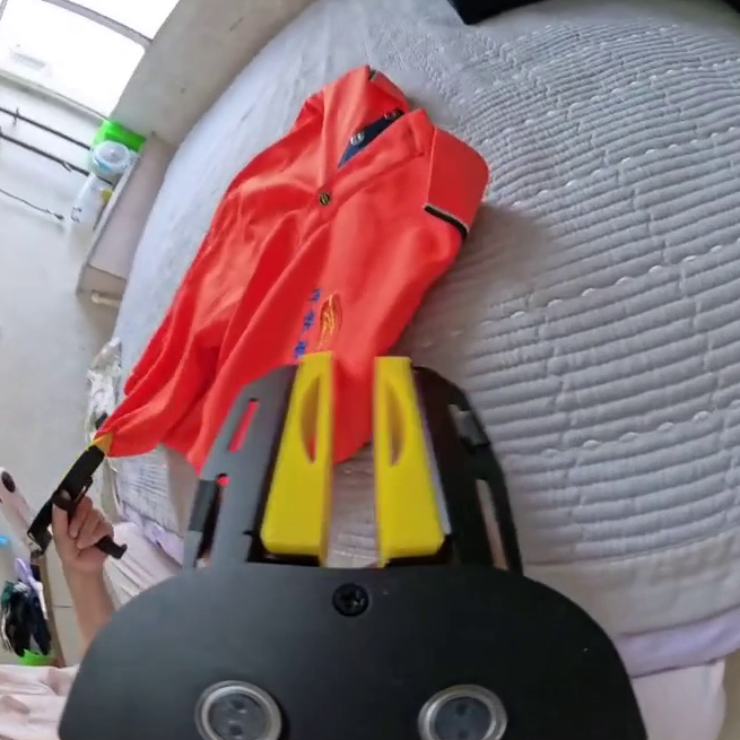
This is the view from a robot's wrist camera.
Say the depth of the surface at (x=573, y=475). (in centimeters) about 13.3 cm
Need the camera-distance difference: the surface at (x=537, y=120) minus the surface at (x=562, y=308). (in centimeters) about 2.4 cm
Is the surface at (x=443, y=547) more in the foreground than the surface at (x=484, y=177)? Yes or no? yes
How far does the surface at (x=210, y=124) lie from the point of view of this shot? (in centimeters) about 117.5 cm
Is the surface at (x=536, y=572) more distant from the camera than 7 cm? Yes or no? yes
How far is the surface at (x=562, y=308) from the surface at (x=210, y=124)? (in centimeters) about 180.4 cm
